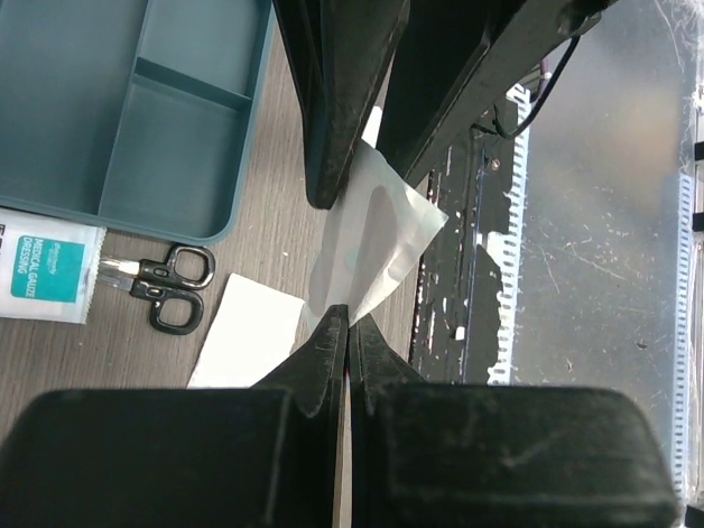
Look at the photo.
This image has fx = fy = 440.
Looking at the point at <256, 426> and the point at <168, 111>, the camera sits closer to the point at <256, 426>.
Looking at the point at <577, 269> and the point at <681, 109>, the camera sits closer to the point at <577, 269>.
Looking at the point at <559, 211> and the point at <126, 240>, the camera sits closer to the point at <126, 240>.
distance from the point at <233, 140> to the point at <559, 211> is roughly 0.38 metres
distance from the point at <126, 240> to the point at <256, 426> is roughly 0.29 metres
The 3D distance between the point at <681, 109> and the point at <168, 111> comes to 0.74 metres.
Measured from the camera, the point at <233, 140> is 0.32 metres away.
